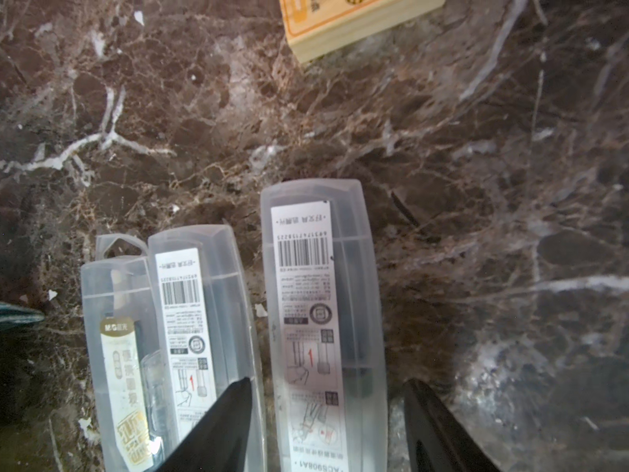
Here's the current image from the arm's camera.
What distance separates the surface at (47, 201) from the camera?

6.8 inches

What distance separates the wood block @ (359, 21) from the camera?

4.0 inches

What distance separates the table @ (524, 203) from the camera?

3.7 inches

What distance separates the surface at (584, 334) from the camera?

3.5 inches

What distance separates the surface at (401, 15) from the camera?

4.0 inches

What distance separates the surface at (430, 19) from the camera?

4.0 inches

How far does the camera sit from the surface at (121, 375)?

5.2 inches

